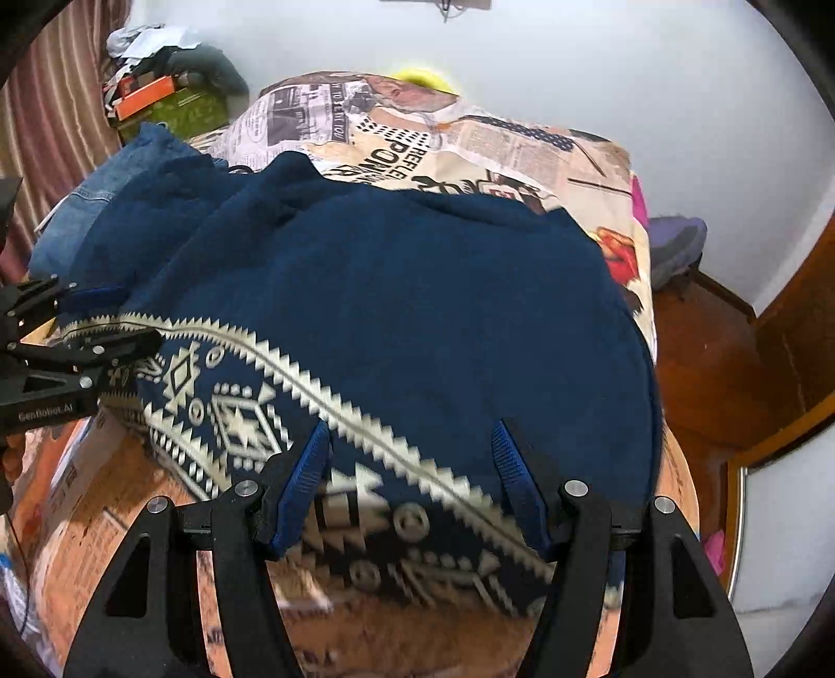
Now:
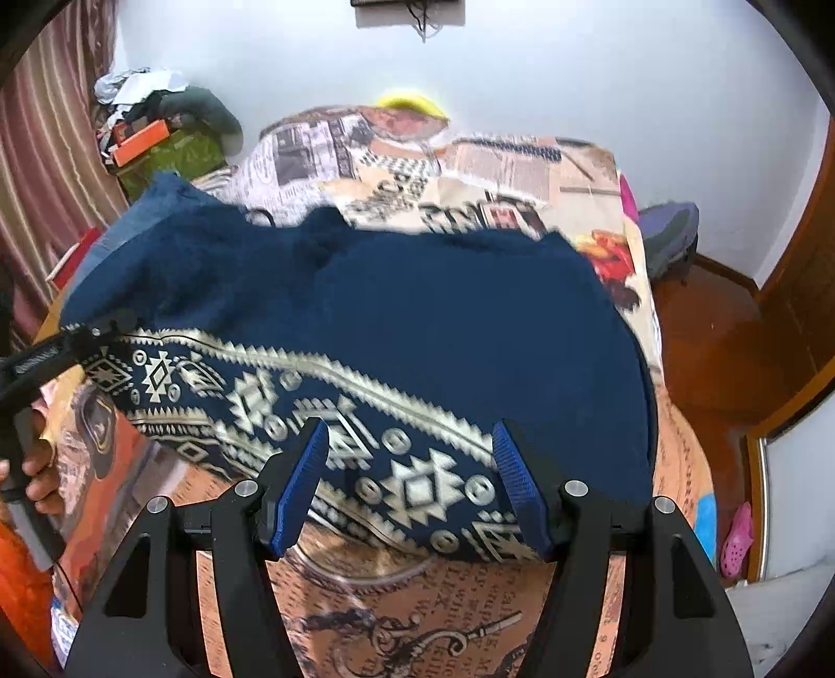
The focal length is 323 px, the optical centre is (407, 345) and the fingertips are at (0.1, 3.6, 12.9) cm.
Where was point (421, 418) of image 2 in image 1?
[348, 425]
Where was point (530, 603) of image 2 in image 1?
[473, 653]
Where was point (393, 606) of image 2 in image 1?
[310, 636]
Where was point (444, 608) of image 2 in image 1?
[368, 648]
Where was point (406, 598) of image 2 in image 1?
[325, 630]
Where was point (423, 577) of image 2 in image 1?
[347, 608]
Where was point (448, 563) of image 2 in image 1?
[376, 597]
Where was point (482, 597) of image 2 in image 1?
[415, 639]
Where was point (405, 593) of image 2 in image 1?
[325, 624]
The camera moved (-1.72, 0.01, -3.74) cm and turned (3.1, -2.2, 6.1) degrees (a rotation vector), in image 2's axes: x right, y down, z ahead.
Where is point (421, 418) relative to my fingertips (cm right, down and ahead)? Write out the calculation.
Match in image 1: (348, 425)
Lens distortion: small
With the camera's turn undone = (348, 425) rotated by (-3.1, 2.2, -6.1) degrees = (370, 449)
Shift in x = 370 − 421 = -51 px
Pixels from centre = 370 − 407 = -37 px
Depth = (focal length × move right − pixels from centre × move ahead) / shift = (323 × (-1.72) − (-37) × (-3.74)) / (-51) = (-555.56 − 138.38) / (-51) = -693.94 / (-51) = 13.6 cm
Right of the camera = (x − centre x) × depth / focal length = (421 − 407) × 13.6 / 323 = 0.6 cm
Down from the camera = (y − centre y) × depth / focal length = (418 − 345) × 13.6 / 323 = 3.1 cm
Offset = (right, down, depth) − fingertips = (0.6, 3.1, 13.6) − (0.1, 3.6, 12.9) = (0.5, -0.5, 0.7) cm
If I closed now, would that point be between the fingertips? maybe
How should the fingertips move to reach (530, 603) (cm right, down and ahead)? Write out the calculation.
Match in image 1: (473, 653)
Lens distortion: too large to triangulate
Estimated depth ≈ 11.7 cm
Right of the camera ≈ 6.4 cm
Down from the camera ≈ 13.3 cm
Offset = (right, down, depth) − fingertips = (6.4, 13.3, 11.7) − (0.1, 3.6, 12.9) = (6.3, 9.7, -1.2) cm
If I closed now, would that point be between the fingertips? no
